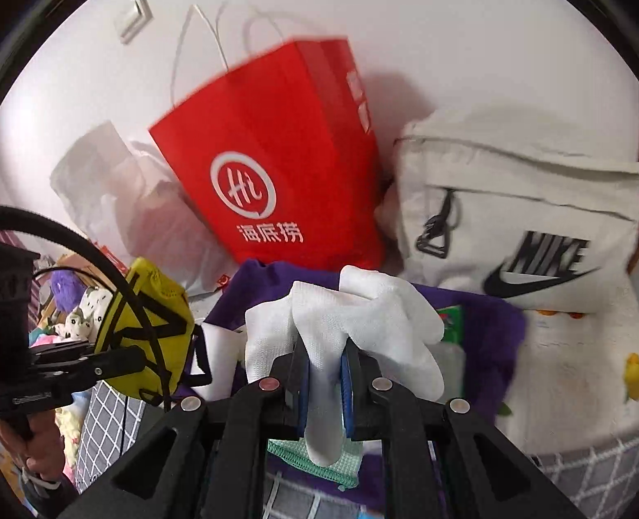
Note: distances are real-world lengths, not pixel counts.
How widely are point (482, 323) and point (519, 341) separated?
0.044 m

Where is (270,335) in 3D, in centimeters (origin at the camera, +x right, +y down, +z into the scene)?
(-2.5, 3.8, 12.1)

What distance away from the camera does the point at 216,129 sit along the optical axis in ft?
0.675

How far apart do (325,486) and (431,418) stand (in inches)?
6.83

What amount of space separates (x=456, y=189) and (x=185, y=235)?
0.361 m

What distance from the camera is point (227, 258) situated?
405 millimetres

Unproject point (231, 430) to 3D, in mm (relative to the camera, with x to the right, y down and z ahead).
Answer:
(-24, 45, 53)

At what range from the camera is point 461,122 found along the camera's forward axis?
17.8 cm

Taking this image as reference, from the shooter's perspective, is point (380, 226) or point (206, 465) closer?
point (206, 465)

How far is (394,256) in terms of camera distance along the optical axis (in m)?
0.311

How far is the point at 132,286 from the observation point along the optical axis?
15.6 centimetres

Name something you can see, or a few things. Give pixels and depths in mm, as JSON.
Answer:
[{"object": "white sock", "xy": [353, 320], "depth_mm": 99}, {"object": "pale canvas bag", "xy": [505, 205], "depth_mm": 170}]

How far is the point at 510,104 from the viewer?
0.598 ft

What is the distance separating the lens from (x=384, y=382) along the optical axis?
0.077m

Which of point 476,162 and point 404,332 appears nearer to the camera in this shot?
point 404,332

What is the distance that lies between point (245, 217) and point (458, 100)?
301 millimetres

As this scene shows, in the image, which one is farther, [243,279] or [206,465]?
[243,279]

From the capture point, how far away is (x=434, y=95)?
0.780ft
